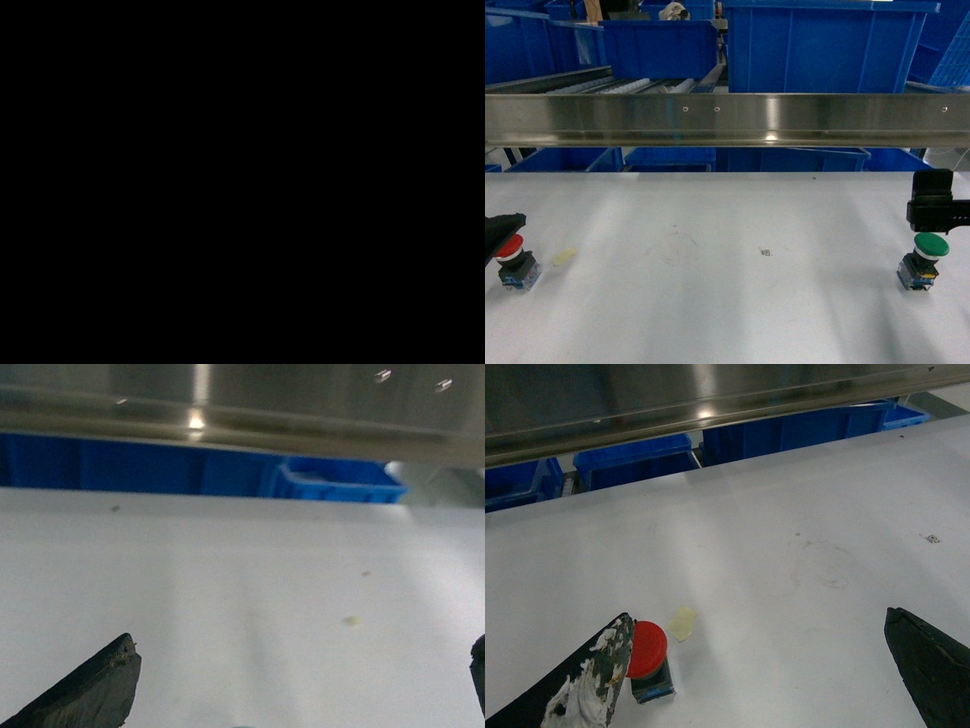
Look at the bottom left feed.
how far is the surface at (381, 393) from the surface at (452, 547) in real life
[A] 19 centimetres
[B] 8 centimetres
[C] 30 centimetres
[D] 13 centimetres

A

What's the camera's distance to the surface at (321, 667)?
[A] 29 centimetres
[B] 10 centimetres
[C] 17 centimetres

A

What's the distance to the surface at (83, 699) from the camera position?
[A] 8 centimetres
[B] 17 centimetres

A

What's the distance to the surface at (381, 393) from the camera position?
[A] 32 centimetres
[B] 65 centimetres
[C] 16 centimetres
[D] 8 centimetres

A

When you look at this photo, can you tell me which of the two, the surface at (452, 547) or the surface at (93, 620), is positioned farther away from the camera that took it?
[A] the surface at (452, 547)
[B] the surface at (93, 620)

A

In this image, which is closer: the surface at (476, 547) or the surface at (198, 635)?
[A] the surface at (476, 547)
[B] the surface at (198, 635)

B

Measure the surface at (198, 635) to the surface at (321, 667), straight line.
[A] 9 centimetres
[B] 6 centimetres

A

